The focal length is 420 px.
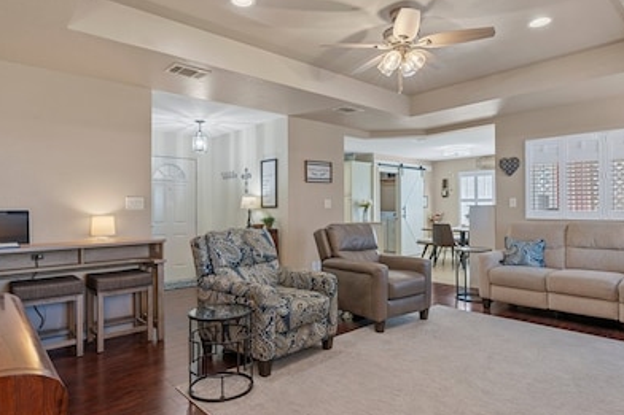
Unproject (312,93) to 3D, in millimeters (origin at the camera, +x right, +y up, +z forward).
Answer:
(-1, 1194, 4381)

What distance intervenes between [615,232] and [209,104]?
475 cm

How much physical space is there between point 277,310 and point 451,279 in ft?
15.7

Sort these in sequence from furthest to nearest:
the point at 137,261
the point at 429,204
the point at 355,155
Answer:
the point at 429,204 > the point at 355,155 > the point at 137,261

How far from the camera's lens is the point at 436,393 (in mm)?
2689

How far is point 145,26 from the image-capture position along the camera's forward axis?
10.1 feet

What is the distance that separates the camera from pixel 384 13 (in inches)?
124

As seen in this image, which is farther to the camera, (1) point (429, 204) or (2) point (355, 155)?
(1) point (429, 204)

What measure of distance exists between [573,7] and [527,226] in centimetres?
270

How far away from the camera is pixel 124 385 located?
2.78 metres

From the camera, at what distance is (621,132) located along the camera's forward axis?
472cm

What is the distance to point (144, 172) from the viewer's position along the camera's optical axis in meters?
4.13

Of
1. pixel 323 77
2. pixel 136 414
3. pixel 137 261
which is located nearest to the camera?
pixel 136 414

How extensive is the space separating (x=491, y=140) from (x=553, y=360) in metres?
5.52

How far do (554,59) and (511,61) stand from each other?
40cm

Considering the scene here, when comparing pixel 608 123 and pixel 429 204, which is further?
pixel 429 204

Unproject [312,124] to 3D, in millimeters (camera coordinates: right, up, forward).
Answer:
(-1, 1186, 6030)

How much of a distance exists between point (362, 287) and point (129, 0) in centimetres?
302

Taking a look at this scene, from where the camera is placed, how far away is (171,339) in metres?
3.75

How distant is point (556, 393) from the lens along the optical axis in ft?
8.87

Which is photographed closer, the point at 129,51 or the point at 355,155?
the point at 129,51

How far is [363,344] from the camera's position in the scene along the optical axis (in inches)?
141

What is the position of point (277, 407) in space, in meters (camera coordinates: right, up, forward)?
(-0.21, -1.17, 2.47)
